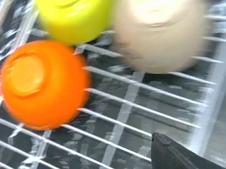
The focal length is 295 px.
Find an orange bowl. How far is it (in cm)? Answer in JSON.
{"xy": [43, 83], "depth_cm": 32.7}
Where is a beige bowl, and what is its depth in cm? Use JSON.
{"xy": [159, 21], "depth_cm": 29.2}
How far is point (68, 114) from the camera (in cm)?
35.5
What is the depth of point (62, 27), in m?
0.358
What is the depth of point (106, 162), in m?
0.389
